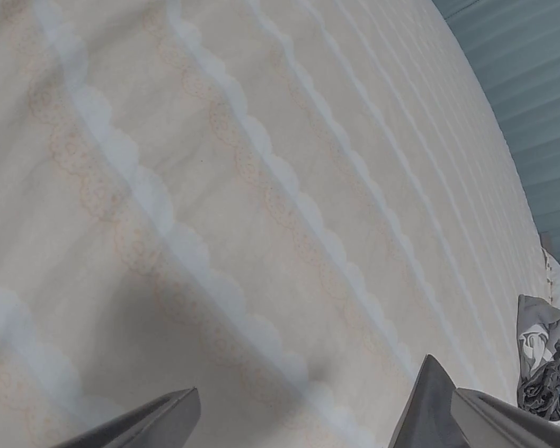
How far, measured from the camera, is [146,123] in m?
0.130

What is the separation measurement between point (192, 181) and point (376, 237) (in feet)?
0.473

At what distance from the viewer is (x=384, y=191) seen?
232 millimetres

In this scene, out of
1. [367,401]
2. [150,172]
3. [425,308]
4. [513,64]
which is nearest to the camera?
[150,172]

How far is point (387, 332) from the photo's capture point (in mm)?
189

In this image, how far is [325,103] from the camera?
21.6cm

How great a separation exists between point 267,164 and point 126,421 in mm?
143

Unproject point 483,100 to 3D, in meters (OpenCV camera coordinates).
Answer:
(0.740, -0.495, 0.824)

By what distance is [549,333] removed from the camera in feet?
1.314

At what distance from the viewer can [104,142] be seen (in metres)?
0.117

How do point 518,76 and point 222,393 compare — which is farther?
point 518,76

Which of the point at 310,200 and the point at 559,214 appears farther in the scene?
the point at 559,214

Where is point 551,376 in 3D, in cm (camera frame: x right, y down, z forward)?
(56.5, 30.9, 34.5)

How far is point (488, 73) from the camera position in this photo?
1055 mm

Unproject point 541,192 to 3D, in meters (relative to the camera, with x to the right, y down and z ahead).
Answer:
(1.437, -0.230, 1.123)

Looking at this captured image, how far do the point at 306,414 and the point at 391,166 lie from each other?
223mm

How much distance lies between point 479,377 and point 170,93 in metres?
0.447

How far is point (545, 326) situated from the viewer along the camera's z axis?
407mm

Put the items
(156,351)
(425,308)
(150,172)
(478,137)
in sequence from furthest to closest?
1. (478,137)
2. (425,308)
3. (150,172)
4. (156,351)

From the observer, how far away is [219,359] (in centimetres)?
11.9

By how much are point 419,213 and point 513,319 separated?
438 millimetres

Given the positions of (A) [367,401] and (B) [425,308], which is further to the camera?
(B) [425,308]

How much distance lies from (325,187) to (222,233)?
0.085 metres
